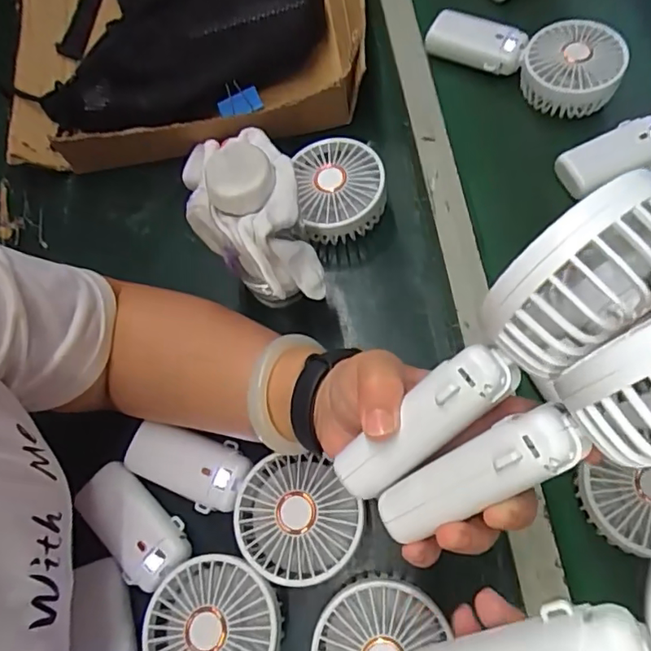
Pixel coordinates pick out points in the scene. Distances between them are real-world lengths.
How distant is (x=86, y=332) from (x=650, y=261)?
1.009 feet

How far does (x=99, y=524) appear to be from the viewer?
1.298ft

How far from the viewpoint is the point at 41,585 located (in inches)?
10.80

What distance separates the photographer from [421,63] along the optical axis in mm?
540

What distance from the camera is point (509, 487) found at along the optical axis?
0.730ft

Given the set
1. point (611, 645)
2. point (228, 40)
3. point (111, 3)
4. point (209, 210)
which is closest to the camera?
point (611, 645)

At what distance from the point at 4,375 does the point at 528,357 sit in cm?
27.3

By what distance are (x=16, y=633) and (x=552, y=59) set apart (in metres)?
0.57

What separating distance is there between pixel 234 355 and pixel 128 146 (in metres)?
0.26

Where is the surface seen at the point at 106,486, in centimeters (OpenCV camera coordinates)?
(-16.2, 11.8, 40.4)

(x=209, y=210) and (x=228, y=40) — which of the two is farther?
(x=228, y=40)

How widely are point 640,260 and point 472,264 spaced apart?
0.28m

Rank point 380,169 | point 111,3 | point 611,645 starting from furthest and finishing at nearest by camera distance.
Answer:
point 111,3 > point 380,169 > point 611,645

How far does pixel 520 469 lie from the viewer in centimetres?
21.7

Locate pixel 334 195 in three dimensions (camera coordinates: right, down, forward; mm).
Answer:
(8, -106, 450)

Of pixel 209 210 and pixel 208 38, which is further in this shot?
pixel 208 38

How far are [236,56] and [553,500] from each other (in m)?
0.46

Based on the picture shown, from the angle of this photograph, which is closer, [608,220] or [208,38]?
[608,220]

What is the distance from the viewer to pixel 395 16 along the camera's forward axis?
1.831 feet

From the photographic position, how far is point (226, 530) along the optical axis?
0.39m

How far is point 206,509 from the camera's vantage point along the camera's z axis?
0.40 m

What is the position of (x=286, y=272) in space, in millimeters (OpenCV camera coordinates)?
(-27, -36, 373)

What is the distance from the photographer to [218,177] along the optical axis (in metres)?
0.34
